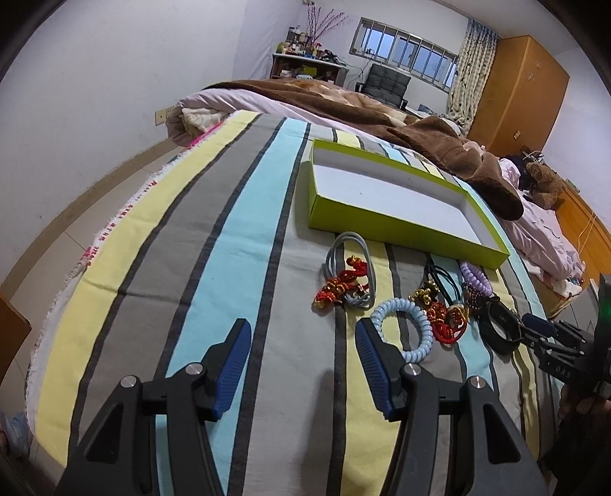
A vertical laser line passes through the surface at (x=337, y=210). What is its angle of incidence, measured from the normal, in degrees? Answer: 89
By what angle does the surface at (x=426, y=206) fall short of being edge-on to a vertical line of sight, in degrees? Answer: 89
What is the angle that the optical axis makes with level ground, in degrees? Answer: 44
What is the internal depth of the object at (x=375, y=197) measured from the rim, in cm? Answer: 3
